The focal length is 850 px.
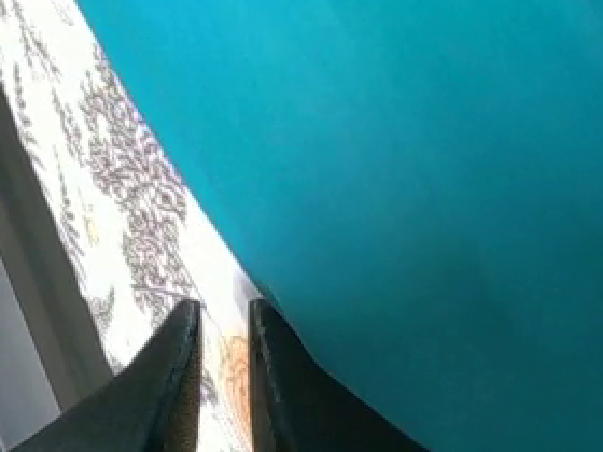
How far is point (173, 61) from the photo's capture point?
151 millimetres

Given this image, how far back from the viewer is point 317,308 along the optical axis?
0.137 m

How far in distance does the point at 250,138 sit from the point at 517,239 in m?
0.054

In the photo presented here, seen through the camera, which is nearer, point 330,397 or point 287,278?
point 330,397

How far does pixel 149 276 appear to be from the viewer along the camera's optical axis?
200mm

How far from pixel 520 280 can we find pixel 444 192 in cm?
1.4

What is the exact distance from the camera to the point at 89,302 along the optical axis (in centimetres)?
26.0

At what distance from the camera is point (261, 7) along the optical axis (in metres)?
0.125

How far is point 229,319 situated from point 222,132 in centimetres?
4.1

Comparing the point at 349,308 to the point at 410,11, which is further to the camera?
the point at 349,308

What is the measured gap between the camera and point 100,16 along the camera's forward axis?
6.77 inches

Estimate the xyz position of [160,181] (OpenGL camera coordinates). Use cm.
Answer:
(-2.9, 0.9, -17.4)

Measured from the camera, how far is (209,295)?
0.171m

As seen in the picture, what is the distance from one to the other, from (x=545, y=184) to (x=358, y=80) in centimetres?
3.1

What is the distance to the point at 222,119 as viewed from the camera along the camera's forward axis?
143 millimetres

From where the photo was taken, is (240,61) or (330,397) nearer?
(330,397)

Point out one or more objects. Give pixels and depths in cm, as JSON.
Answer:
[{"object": "teal cloth", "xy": [513, 5], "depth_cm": 9.0}]

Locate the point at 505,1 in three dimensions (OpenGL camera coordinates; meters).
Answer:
(0.021, 0.024, -0.091)
